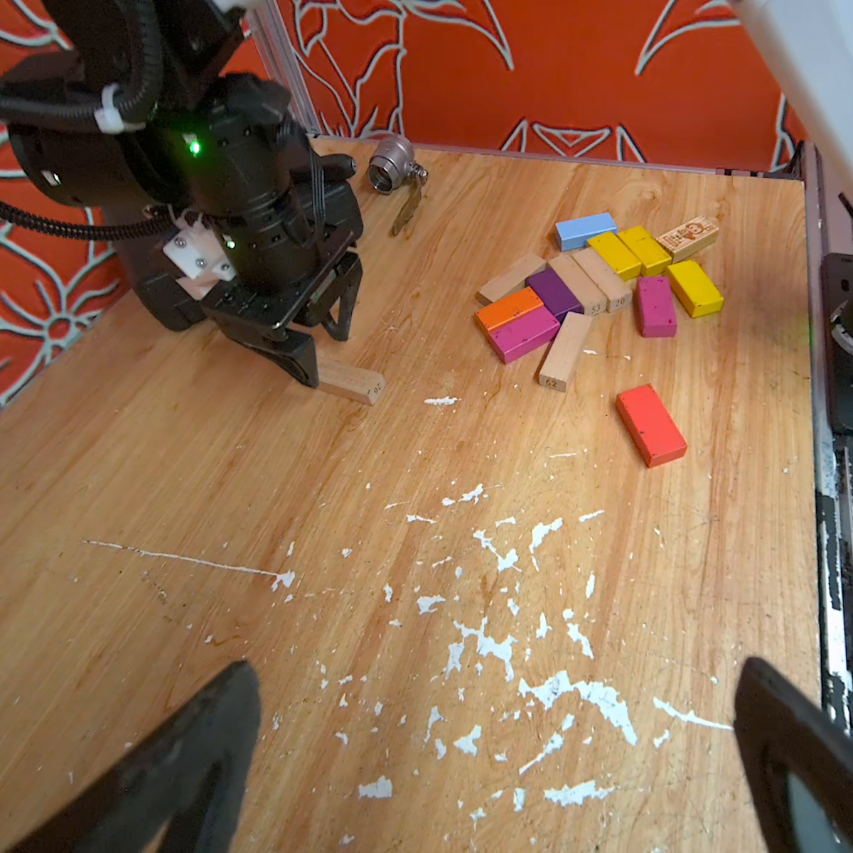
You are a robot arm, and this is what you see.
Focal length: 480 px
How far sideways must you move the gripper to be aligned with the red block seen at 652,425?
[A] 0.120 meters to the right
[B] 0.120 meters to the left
[A]
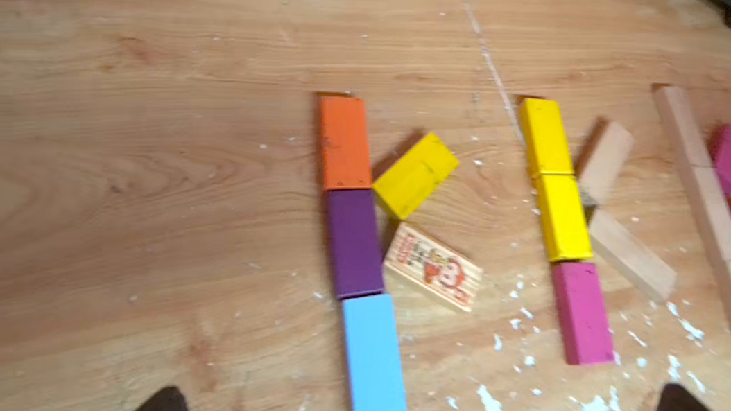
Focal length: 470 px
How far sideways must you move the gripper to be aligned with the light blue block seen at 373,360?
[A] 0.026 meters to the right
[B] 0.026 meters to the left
[B]
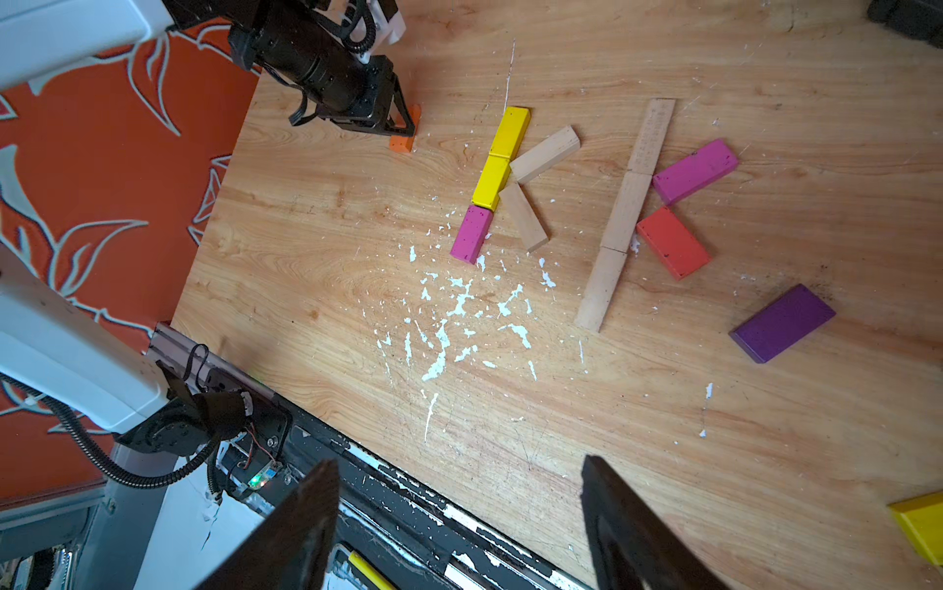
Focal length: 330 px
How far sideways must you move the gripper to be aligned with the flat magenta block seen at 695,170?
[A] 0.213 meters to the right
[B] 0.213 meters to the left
[A]
